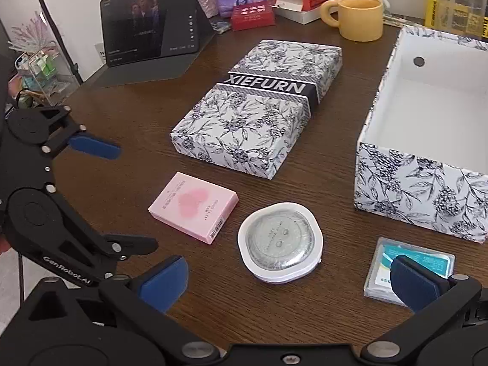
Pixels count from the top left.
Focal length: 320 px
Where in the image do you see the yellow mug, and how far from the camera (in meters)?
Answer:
x=358, y=18, 0.55 metres
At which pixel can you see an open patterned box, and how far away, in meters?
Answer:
x=435, y=195, 0.27 metres
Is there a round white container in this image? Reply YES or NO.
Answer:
YES.
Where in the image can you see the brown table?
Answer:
x=337, y=173
